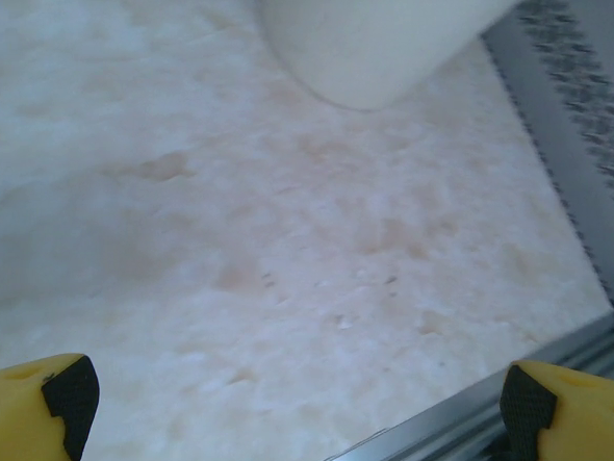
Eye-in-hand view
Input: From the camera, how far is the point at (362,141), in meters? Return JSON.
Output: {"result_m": 0.488}
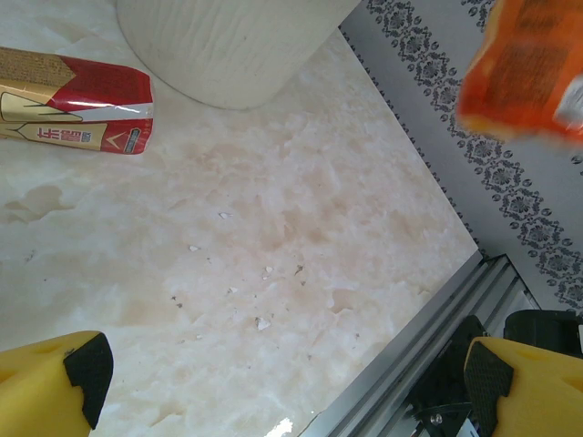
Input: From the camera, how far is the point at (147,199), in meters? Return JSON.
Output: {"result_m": 0.331}
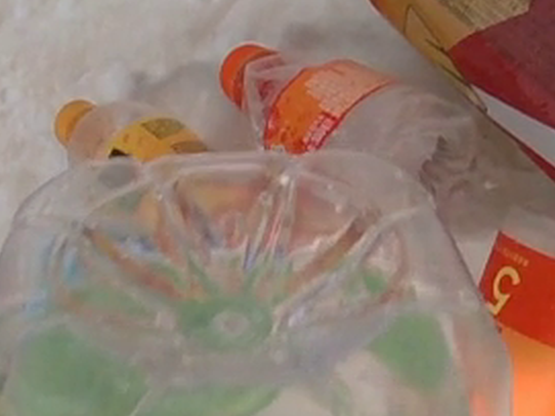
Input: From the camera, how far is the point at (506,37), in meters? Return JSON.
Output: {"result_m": 0.253}
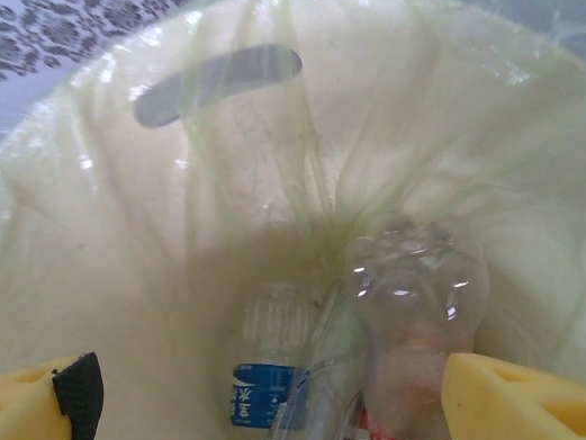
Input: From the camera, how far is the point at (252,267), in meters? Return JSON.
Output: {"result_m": 0.366}
